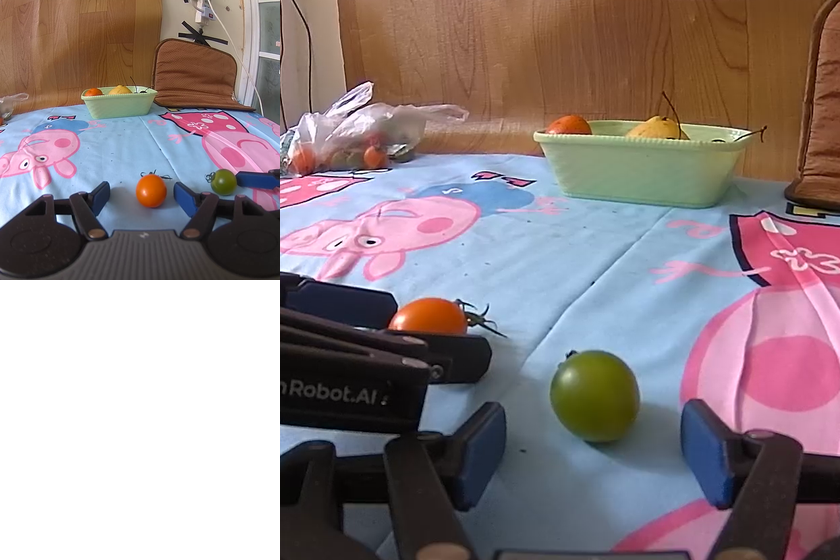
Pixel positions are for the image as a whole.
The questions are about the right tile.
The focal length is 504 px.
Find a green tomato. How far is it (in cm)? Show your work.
Pixel: (596, 395)
Endpoints: (553, 375), (637, 417)
Size in the image = sqrt((637 - 553)**2 + (417 - 375)**2) = 94 px
True size ~ 3.0 cm
Distance from the camera = focal length * true size / size in the image = 504 * 3.0 / 94 = 16.1 cm
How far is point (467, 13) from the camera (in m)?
0.599
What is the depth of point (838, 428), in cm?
15.2
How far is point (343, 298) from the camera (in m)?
0.200
